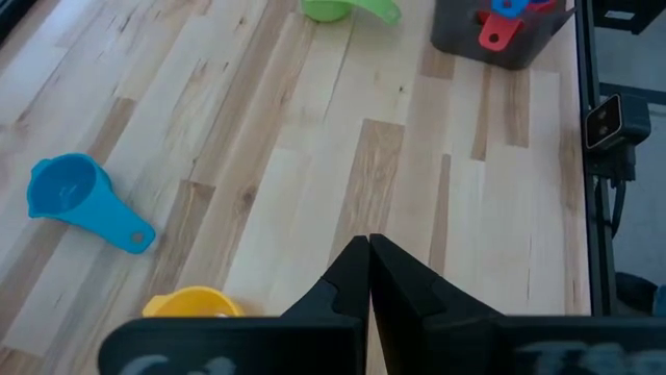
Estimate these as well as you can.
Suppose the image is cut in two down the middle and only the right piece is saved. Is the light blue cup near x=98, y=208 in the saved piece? no
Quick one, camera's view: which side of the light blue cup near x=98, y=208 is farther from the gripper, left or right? left
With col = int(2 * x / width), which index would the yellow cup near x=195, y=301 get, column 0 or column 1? column 0
